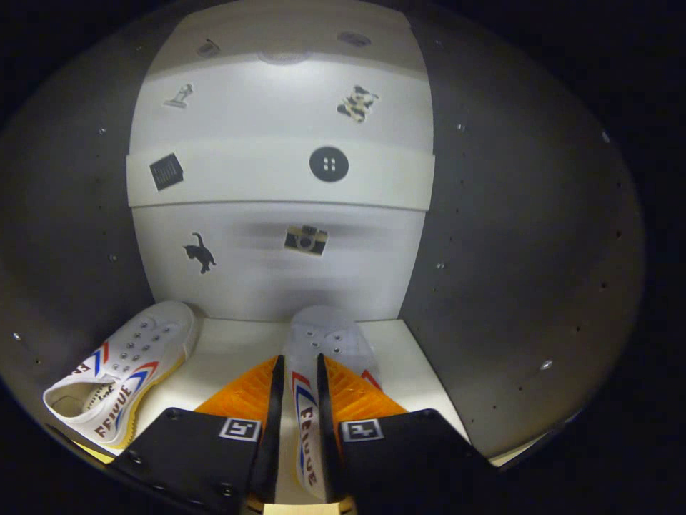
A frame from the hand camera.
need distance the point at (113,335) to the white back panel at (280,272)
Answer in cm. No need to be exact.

20

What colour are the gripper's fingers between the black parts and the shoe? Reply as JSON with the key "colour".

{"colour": "orange"}

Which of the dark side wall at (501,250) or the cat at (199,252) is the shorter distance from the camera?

dark side wall

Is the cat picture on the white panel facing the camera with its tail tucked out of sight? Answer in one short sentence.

No, the cat's tail is raised and plainly visible.

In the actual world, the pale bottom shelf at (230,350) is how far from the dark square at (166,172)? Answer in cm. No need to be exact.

22

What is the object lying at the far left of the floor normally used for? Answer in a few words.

Wearing on a foot

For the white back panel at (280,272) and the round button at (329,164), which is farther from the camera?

white back panel

